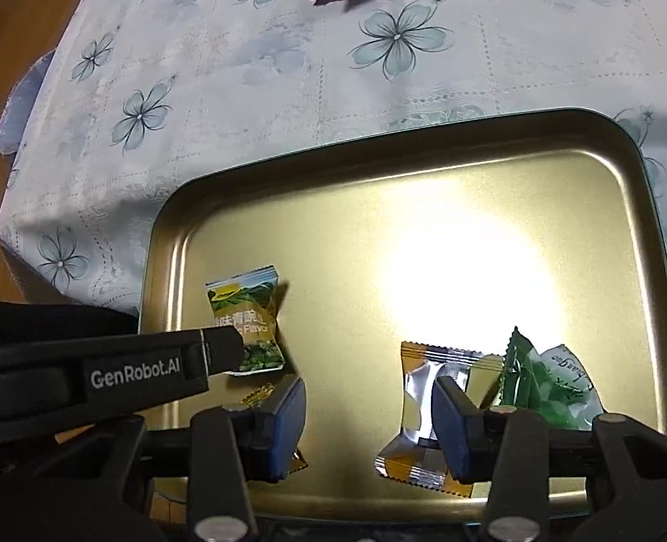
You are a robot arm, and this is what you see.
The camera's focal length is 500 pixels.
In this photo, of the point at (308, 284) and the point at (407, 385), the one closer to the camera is the point at (407, 385).
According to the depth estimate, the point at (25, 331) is 32 cm from the camera.
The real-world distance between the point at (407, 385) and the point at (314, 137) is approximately 19 cm.
